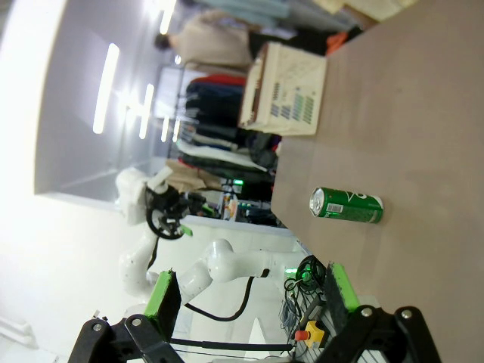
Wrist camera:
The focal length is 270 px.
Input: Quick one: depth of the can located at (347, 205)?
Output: 436 mm
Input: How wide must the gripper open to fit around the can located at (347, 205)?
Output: 48 mm
